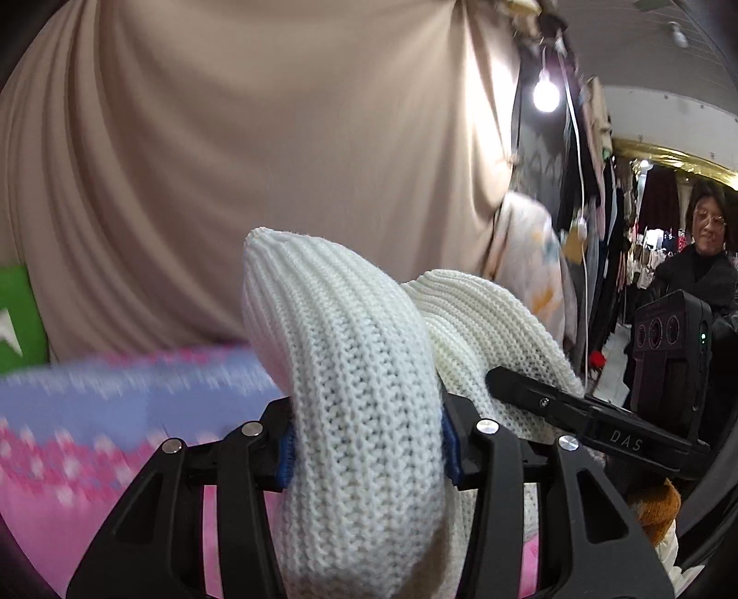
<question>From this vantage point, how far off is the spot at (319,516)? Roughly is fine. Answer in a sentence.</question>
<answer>The spot at (319,516) sits about 0.07 meters away.</answer>
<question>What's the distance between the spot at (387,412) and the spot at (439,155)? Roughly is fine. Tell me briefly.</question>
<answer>About 0.74 meters, straight-line.</answer>
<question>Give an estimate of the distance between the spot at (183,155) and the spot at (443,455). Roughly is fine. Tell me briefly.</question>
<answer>approx 0.52 meters</answer>
